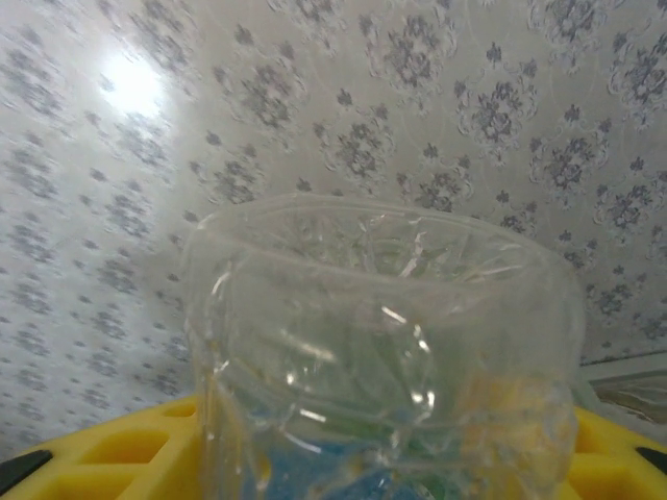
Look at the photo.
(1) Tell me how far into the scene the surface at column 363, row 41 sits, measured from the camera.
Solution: 11.7 inches
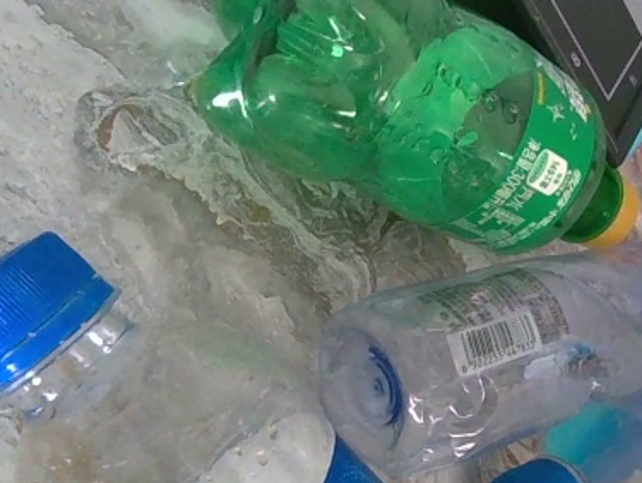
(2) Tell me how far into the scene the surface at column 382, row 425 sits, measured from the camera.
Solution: 6.7 inches
